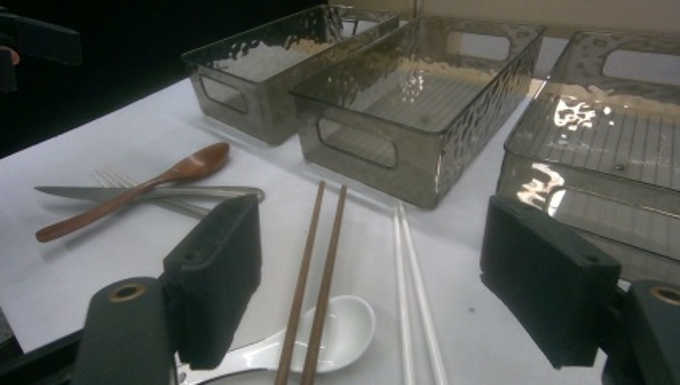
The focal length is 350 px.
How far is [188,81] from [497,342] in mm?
550

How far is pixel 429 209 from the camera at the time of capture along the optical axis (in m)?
0.293

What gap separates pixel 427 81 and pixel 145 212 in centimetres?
37.6

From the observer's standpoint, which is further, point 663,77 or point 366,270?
point 663,77

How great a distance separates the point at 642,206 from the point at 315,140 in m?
0.245

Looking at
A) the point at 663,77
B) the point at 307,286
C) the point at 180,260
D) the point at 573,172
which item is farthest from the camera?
the point at 663,77

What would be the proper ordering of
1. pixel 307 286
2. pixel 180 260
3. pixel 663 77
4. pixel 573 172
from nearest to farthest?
pixel 180 260 → pixel 573 172 → pixel 307 286 → pixel 663 77

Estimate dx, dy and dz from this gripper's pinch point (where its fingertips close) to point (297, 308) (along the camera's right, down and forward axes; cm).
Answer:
(-3.7, 7.1, 11.9)

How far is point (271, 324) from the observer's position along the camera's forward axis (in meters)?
0.230

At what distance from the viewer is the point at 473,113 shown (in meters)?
0.282

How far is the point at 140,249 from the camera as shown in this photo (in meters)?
0.293

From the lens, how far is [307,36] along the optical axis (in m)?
0.562

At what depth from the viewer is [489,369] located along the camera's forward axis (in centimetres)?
19.7

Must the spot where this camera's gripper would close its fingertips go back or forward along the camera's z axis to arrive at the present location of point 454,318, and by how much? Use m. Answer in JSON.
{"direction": "forward", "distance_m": 0.109}

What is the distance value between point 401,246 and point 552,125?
0.759 ft

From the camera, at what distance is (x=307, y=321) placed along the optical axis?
0.218 meters

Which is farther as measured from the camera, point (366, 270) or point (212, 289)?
point (366, 270)

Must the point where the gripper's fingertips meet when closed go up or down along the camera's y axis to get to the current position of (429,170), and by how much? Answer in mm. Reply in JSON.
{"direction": "up", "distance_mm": 23}

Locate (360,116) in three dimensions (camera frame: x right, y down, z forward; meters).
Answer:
(0.016, -0.060, 0.275)

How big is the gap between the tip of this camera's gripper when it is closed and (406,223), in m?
0.179

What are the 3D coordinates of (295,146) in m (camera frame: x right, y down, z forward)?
(-0.048, -0.051, 0.386)

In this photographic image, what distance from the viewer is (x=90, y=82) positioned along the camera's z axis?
57.2 cm

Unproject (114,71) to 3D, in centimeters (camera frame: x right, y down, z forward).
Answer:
(-38.4, -20.7, 59.0)

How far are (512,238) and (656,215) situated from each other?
0.173 metres

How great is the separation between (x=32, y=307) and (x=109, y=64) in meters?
0.469

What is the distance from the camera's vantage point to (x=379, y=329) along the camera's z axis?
0.221 m
